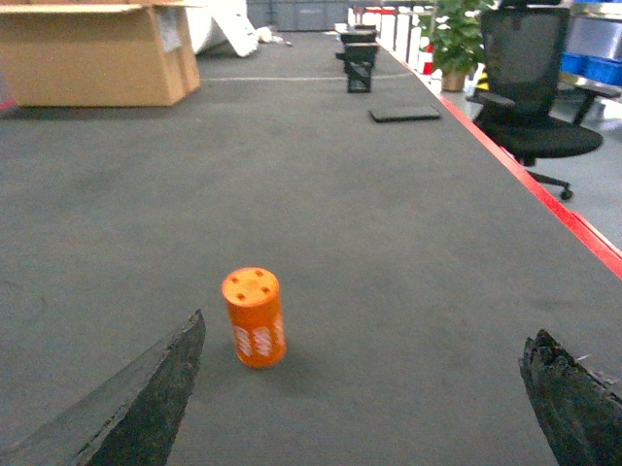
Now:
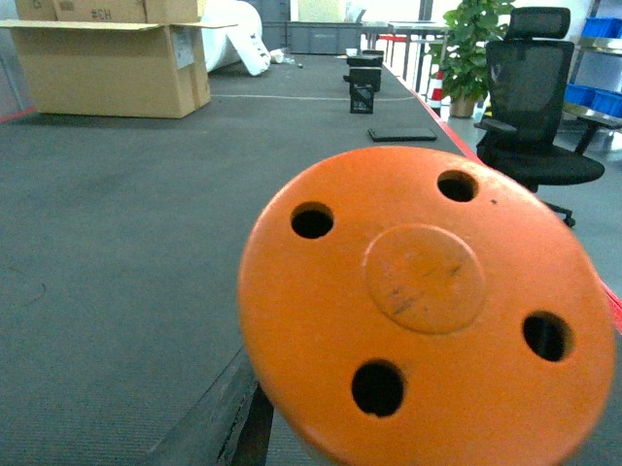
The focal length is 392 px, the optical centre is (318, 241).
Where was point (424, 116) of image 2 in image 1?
[424, 92]
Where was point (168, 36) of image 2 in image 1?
[152, 17]
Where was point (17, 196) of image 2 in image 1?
[6, 199]
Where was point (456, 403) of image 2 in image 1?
out of view
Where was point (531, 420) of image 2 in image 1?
out of view
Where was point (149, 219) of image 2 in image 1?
[149, 219]
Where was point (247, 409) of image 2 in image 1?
on the gripper
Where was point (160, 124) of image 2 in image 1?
[150, 114]
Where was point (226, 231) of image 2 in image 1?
[233, 228]
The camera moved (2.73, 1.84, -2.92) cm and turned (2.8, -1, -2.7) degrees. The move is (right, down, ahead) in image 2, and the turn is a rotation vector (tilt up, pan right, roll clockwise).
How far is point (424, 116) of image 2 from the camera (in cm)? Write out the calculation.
Match in image 1: (424, 92)
Lens distortion: small
With the camera's turn undone = (424, 92) rotated by (-2.8, 1, 2.7) degrees = (436, 118)
Shift in x = 436 − 424 = 12 px
Pixels from centre = 436 − 318 = 118 px
Depth = (focal length × move right − pixels from centre × move ahead) ÷ shift = (392 × 2.73 − 118 × (-2.92)) ÷ 12 = (1070.16 − (-344.56)) ÷ 12 = 1414.72 ÷ 12 = 117.9 cm
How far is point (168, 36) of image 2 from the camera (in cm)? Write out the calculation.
Match in image 1: (152, 17)
Lens distortion: small
With the camera's turn undone = (152, 17) rotated by (-2.8, 1, 2.7) degrees = (174, 36)
Shift in x = 174 − 168 = 6 px, too small to triangulate
Estimated depth ≈ 102.5 cm
